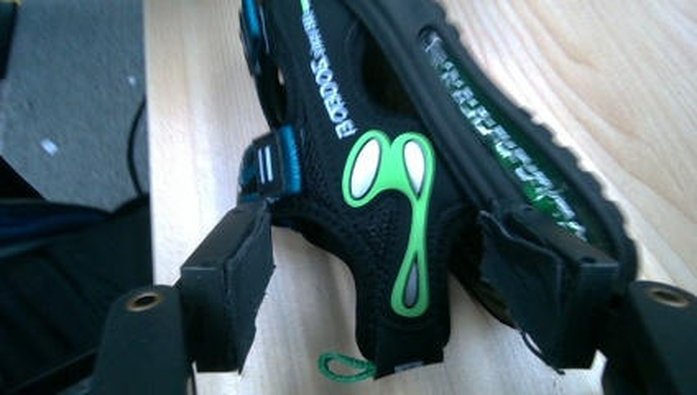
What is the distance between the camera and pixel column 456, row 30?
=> Seen from the camera, pixel column 456, row 30 lies at a depth of 10.9 cm.
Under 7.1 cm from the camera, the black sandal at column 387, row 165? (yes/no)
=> no
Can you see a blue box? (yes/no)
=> no
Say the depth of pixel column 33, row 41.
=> The photo places pixel column 33, row 41 at a depth of 99.7 cm.
